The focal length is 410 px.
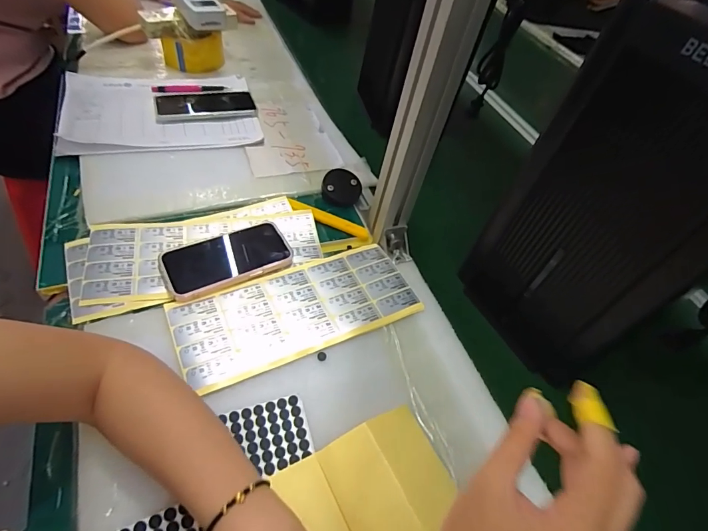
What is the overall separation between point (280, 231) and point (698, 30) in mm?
442

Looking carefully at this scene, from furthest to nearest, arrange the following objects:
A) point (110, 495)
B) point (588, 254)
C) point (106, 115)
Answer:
point (106, 115), point (588, 254), point (110, 495)

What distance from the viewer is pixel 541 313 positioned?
444mm

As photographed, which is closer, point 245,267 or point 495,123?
point 245,267

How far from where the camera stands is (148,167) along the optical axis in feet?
1.96

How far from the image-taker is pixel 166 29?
2.426ft

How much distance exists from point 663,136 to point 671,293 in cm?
13.4

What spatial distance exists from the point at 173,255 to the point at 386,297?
0.862ft

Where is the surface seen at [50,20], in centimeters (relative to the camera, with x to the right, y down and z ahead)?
(-65.5, -52.9, 88.1)

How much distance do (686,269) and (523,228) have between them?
154 mm

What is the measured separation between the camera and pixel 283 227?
555 millimetres

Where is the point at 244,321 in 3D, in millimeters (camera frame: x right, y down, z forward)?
(-123, 63, 456)

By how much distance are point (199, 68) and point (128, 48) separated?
0.14 meters

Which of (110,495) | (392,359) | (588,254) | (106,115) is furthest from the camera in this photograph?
(106,115)

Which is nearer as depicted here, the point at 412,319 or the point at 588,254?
the point at 588,254

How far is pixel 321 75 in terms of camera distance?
1.04 m

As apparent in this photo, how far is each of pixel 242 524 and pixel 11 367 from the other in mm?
203

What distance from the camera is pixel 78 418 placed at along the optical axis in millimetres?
330

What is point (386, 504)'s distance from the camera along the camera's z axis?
1.145 ft

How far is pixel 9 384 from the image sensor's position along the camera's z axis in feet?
0.97

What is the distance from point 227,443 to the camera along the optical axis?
318 millimetres

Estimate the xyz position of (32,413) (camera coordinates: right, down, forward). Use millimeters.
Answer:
(-241, 111, 306)

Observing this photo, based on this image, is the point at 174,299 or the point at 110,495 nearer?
the point at 110,495
